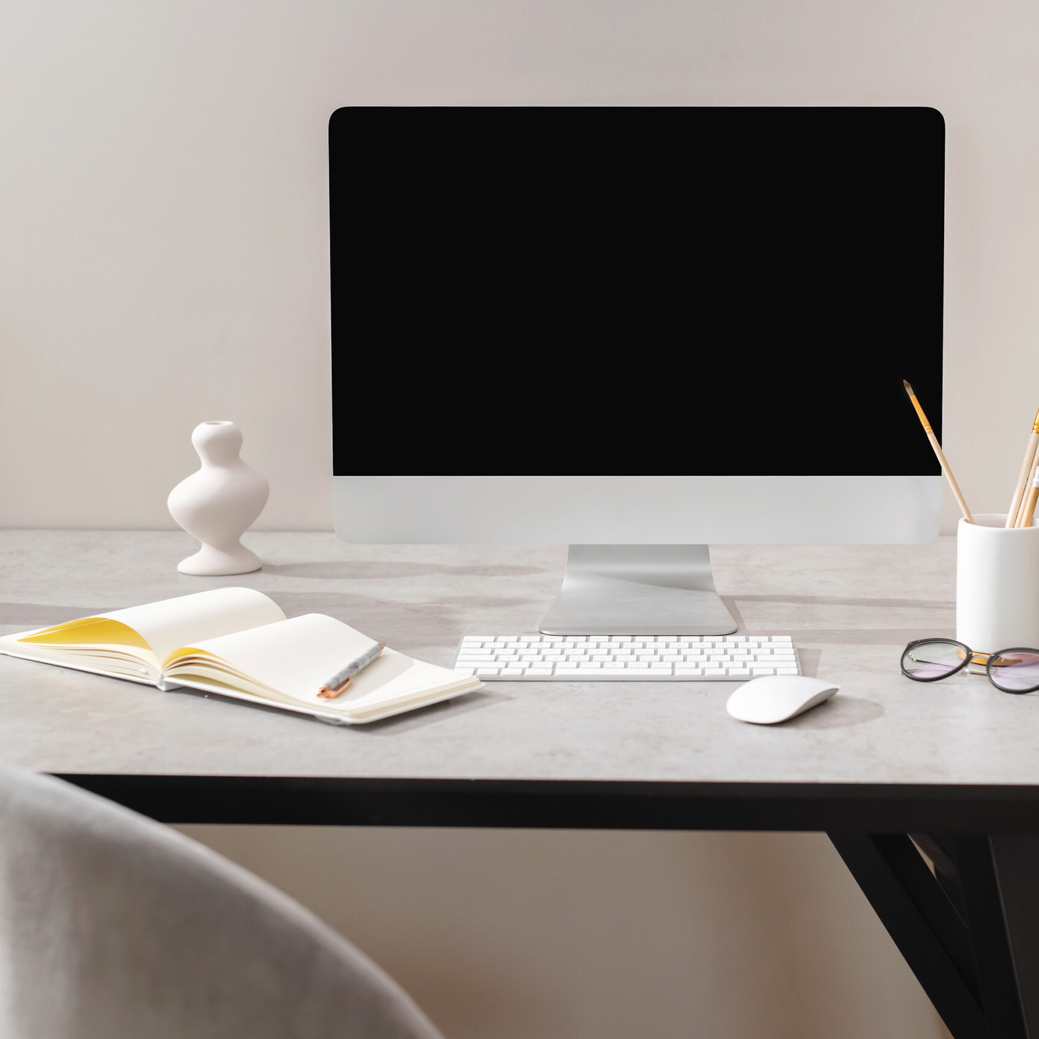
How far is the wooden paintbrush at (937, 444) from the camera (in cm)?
102.4
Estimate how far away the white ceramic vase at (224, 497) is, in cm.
129.9
